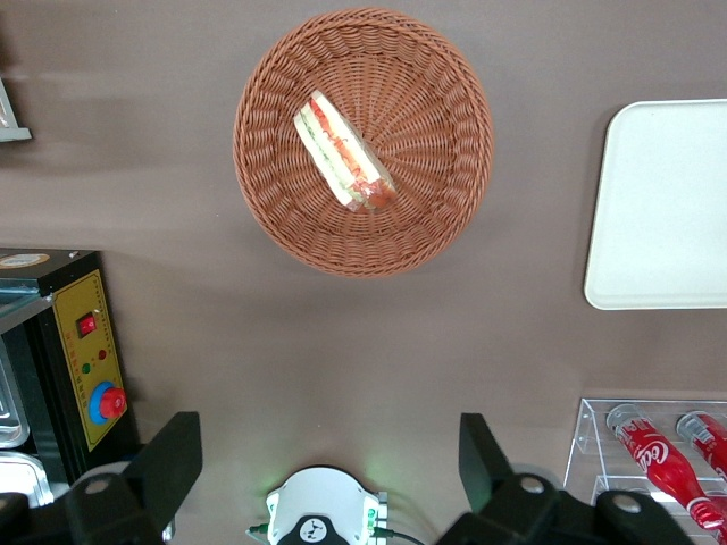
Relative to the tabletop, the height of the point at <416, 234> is twenty-nine millimetres.
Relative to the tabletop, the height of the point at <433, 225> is thirty-four millimetres.
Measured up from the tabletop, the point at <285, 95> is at eighteen millimetres.
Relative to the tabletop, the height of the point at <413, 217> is fifteen millimetres.
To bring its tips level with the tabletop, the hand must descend four hundred thirty-five millimetres.
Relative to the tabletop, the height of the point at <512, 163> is zero millimetres.
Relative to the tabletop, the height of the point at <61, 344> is one hundred twelve millimetres.
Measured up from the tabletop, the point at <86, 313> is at fifty-eight millimetres.
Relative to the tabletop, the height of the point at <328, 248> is thirty-four millimetres.
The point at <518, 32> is zero millimetres above the tabletop.
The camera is five hundred seventy millimetres above the tabletop.
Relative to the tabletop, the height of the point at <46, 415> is one hundred thirty-eight millimetres.
